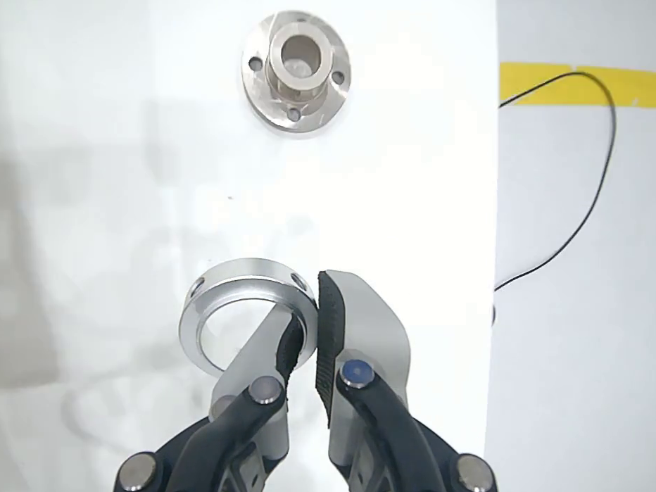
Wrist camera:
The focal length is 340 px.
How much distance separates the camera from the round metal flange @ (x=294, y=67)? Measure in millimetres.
Estimated at 182 mm.
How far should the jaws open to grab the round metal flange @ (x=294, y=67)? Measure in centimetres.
Something like 5.9 cm.
